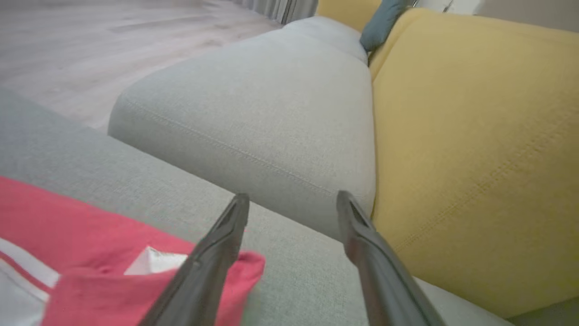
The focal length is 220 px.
Out of pixel (353,35) and pixel (133,294), the one further from the camera is pixel (353,35).
Out of pixel (97,107) and pixel (281,262), the one further from the camera is pixel (97,107).
Out of pixel (66,28) and pixel (365,187), the one further from the camera is pixel (66,28).
The distance between the lens and pixel (89,27) is 48.7 inches.
A string stretched from pixel (353,35) to pixel (97,107) would measure 65.7 inches.
Straight-line distance, pixel (66,28) to pixel (281,262): 70.6 inches.
The estimated distance from pixel (89,27) to pixel (365,187) is 70.8 inches.
